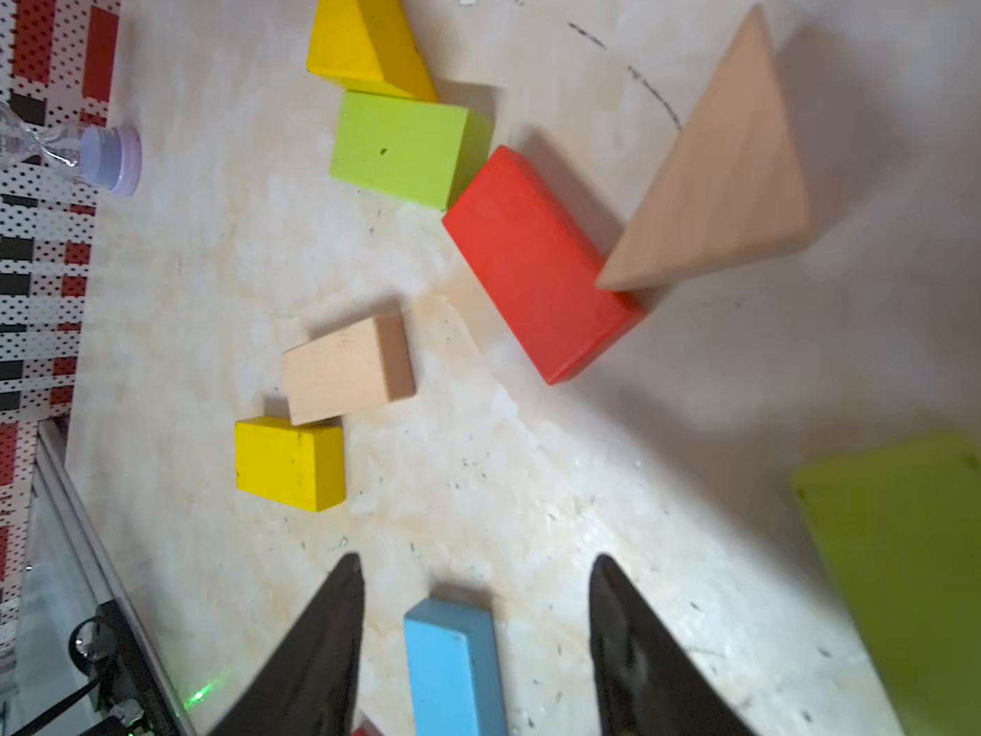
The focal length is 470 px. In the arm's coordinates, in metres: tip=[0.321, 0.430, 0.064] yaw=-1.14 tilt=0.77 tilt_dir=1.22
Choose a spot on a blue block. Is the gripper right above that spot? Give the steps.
Blue block: at (453, 668)
Going straight down, the gripper lands at: (570, 513)
Offset right in the image ≈ -0.036 m
Offset up in the image ≈ -0.049 m
Image right, in the arm's axes = (cos(yaw), sin(yaw)) = (cos(-1.14), sin(-1.14)) = (0.418, -0.909)
Image up, in the arm's axes = (-sin(yaw), cos(yaw)) = (0.909, 0.418)
Move = offset right × image right + offset up × image up = -0.036 × (0.418, -0.909) + (-0.049) × (0.909, 0.418) = (-0.060, 0.012) m
New position = tip + move = (0.321, 0.430) + (-0.060, 0.012) = (0.261, 0.442) m
Length of the move = √((-0.060)² + 0.012²) = 0.061 m
Lined up (within 0.02 m)? 0.061 ≥ 0.02, so no
